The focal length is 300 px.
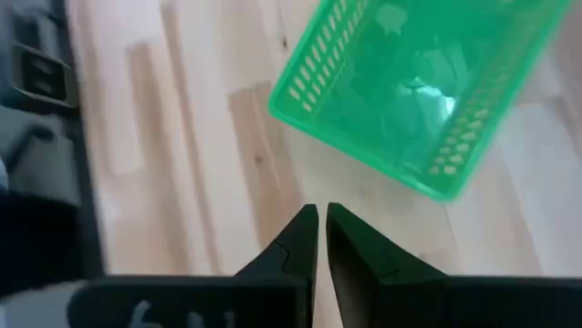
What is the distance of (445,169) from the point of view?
6.78 inches

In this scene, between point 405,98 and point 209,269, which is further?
point 209,269

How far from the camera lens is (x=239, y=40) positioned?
244 millimetres

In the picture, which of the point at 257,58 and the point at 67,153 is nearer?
the point at 257,58

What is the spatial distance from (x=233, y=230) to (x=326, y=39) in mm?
154

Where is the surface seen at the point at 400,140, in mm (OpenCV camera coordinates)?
(77, -16, 207)

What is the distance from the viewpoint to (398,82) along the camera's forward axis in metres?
0.21

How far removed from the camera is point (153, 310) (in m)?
0.04

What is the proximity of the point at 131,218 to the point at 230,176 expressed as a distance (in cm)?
9.9

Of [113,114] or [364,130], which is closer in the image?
[364,130]

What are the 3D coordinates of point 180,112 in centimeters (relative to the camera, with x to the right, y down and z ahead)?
(-9.3, -4.4, 25.2)

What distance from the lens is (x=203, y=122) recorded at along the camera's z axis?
24.6cm

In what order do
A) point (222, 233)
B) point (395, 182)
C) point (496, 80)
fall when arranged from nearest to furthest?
point (496, 80) → point (395, 182) → point (222, 233)

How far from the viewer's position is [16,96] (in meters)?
0.23

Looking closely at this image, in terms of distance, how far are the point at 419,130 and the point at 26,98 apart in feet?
0.99

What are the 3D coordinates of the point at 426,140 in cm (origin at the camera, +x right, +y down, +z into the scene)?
(9.4, -1.6, 20.3)

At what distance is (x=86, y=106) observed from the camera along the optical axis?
0.28m

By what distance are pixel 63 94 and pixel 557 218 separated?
0.39 meters

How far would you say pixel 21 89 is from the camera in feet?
0.76

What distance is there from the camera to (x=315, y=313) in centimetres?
21.3

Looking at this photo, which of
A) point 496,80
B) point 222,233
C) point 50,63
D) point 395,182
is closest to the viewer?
point 496,80

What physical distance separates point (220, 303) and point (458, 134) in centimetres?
19.4
